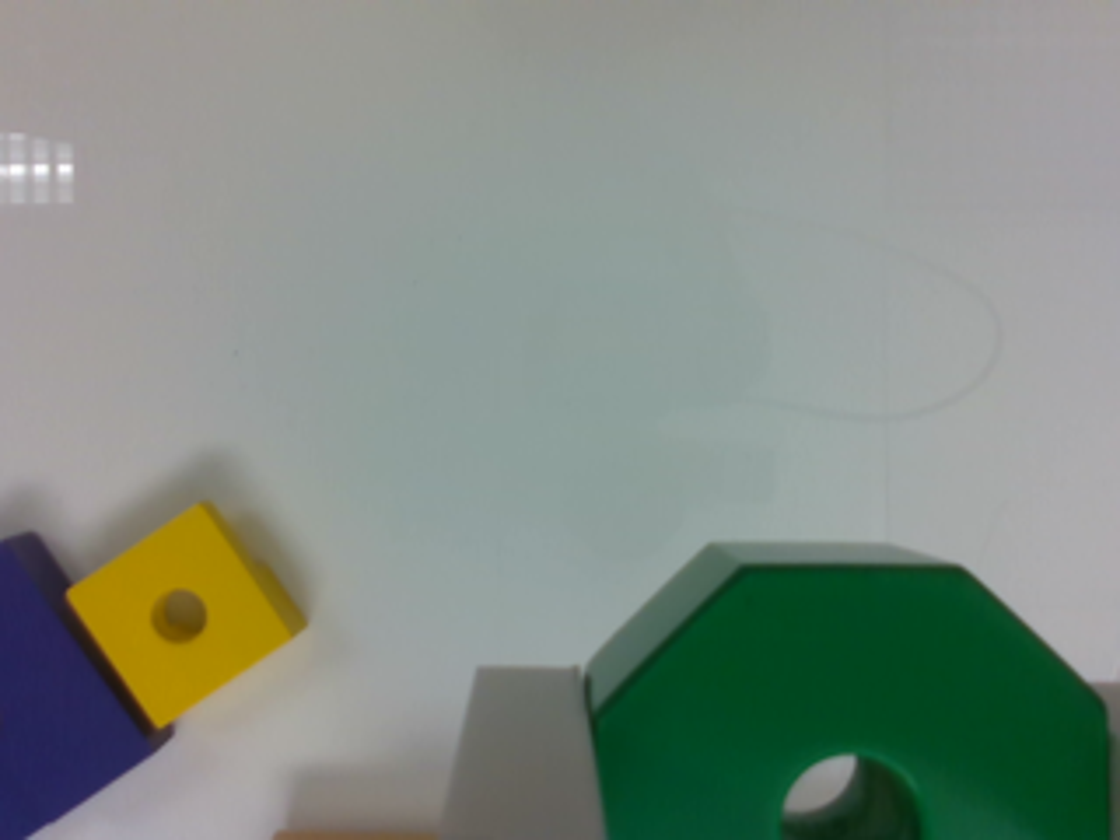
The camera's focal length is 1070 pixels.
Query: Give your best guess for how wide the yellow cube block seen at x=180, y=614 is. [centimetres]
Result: About 5.0 cm
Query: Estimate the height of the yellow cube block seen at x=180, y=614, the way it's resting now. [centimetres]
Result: About 1.7 cm
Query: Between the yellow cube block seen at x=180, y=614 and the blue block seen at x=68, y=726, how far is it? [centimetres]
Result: About 4.4 cm
